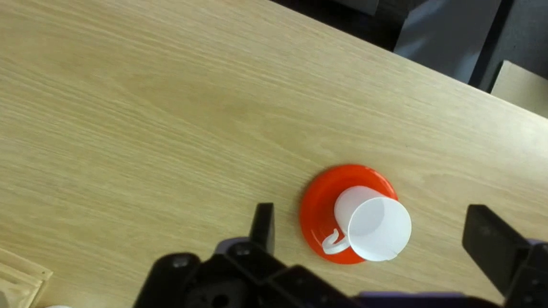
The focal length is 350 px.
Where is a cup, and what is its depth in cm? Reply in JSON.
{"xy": [373, 218], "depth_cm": 39.2}
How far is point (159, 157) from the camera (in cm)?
43.2
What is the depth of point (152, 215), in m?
0.444
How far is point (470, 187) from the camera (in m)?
0.501
